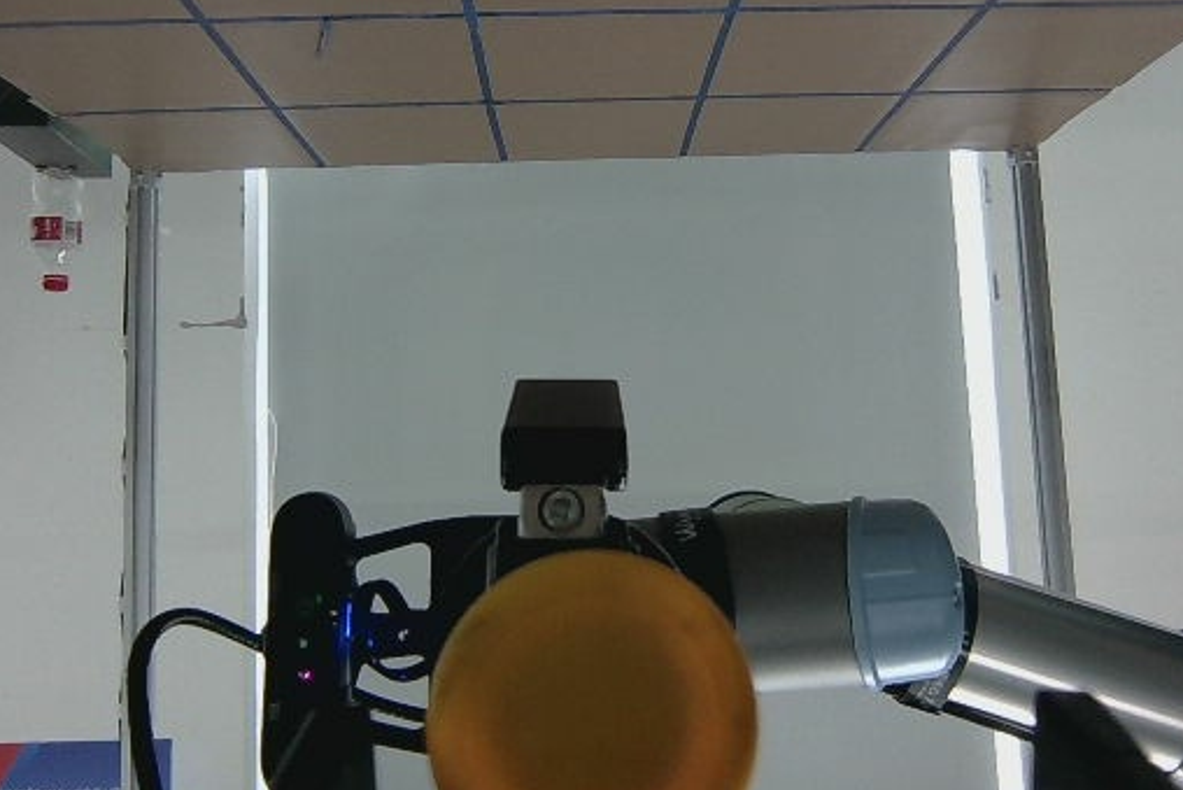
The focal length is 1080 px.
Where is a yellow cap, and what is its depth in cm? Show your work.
Location: (594, 709)
Edges: (427, 720), (755, 720)
Size in the image = 755 - 427 = 328 px
Physical size ≈ 4.1 cm
Depth = focal length × physical size / size in the image = 1080 × 4.1 / 328 = 13.5 cm
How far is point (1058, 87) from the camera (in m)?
1.255
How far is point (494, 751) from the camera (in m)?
0.133
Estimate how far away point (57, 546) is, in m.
2.360
